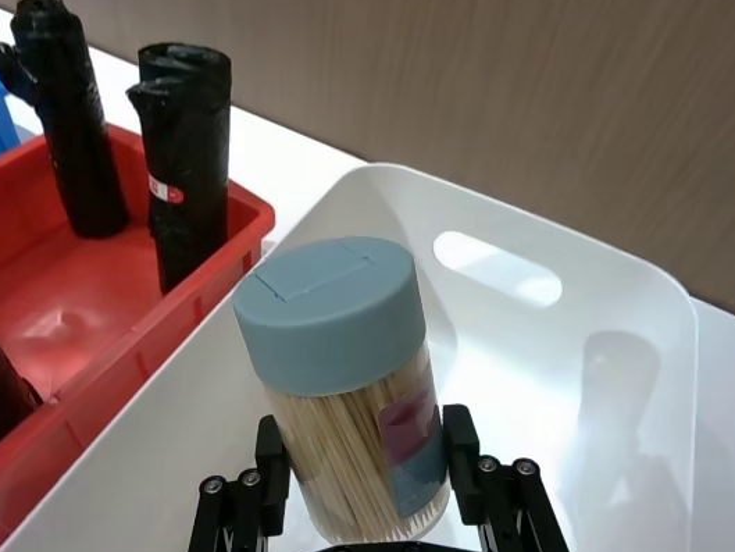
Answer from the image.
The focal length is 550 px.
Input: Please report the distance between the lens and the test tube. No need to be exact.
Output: can't see any test tube
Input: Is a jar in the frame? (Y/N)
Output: Y
